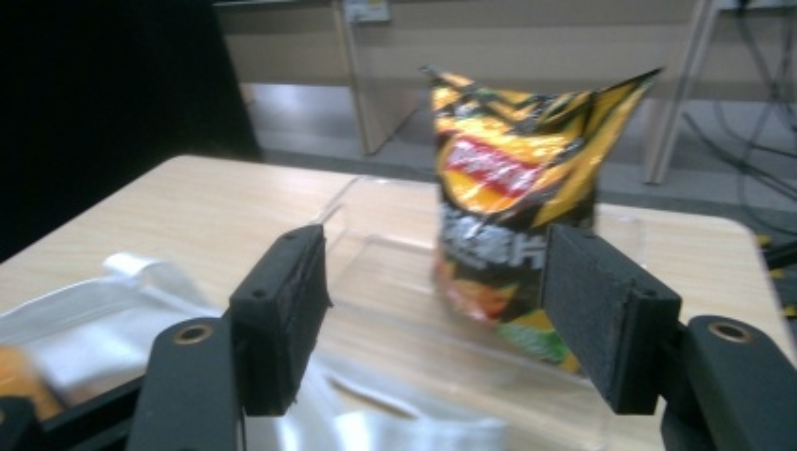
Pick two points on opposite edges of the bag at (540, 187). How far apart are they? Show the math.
Real size ≈ 17.7 cm
Opposite edges: (539, 357), (542, 94)
Size in pixels = √((542 − 539)² + (357 − 94)²) = 263 px
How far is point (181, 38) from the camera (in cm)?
128.2
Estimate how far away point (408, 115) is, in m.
2.137
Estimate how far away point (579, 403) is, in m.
0.281
